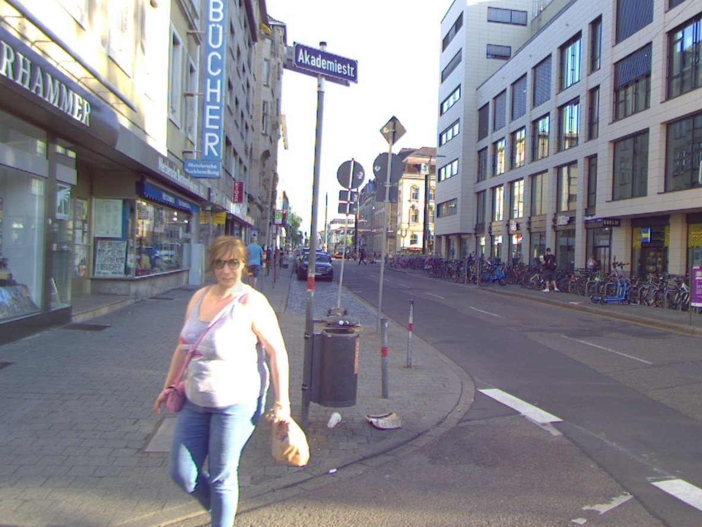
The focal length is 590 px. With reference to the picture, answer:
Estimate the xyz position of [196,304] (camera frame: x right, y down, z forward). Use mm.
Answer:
(-751, 192, 2963)

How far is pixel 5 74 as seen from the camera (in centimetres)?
677

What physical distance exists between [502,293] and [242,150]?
25.4 meters

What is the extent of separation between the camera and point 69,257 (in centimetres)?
1303

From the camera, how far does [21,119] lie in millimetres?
8701

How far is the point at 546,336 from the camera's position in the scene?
10.6m

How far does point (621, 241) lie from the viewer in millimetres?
33256

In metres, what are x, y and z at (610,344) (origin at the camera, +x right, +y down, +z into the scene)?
(4.44, 1.32, 9.68)

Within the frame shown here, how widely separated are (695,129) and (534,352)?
190 feet

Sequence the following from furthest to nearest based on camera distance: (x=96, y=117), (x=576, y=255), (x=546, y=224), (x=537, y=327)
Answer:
1. (x=546, y=224)
2. (x=576, y=255)
3. (x=537, y=327)
4. (x=96, y=117)

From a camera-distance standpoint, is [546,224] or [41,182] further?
[546,224]

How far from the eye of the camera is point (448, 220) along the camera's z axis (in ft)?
222

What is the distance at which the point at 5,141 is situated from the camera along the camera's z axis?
9.16 meters

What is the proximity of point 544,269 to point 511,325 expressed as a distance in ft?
40.1

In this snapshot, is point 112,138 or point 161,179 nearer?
point 112,138

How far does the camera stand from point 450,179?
67259 millimetres

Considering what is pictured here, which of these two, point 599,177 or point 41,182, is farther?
point 599,177

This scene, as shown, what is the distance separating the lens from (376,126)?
11.2m

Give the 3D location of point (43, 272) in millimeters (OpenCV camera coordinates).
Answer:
(-4722, 130, 9555)

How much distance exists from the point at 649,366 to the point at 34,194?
30.6 ft

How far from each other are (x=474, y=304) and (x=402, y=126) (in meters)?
7.28

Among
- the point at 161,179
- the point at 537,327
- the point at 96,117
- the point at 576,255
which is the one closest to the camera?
the point at 96,117

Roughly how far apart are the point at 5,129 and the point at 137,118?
18.4 ft
